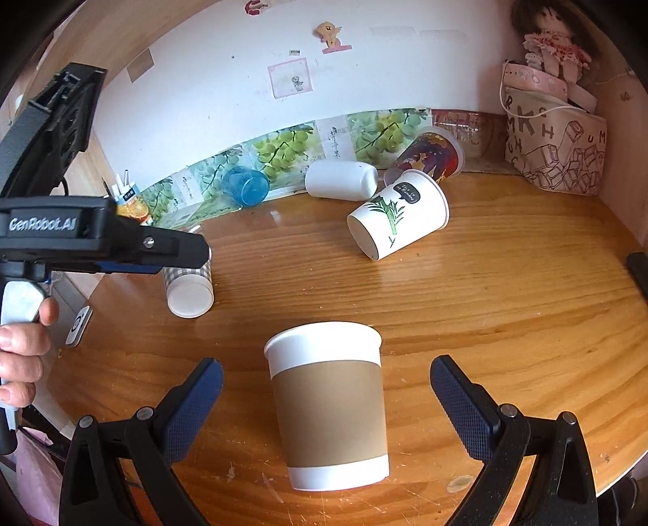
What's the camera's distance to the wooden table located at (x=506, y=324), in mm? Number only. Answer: 164
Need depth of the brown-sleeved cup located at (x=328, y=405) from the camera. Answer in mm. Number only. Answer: 104
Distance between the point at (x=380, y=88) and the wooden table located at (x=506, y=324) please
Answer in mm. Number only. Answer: 412
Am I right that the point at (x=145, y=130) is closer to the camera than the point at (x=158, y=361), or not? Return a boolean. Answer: false
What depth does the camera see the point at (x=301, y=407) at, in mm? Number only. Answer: 107
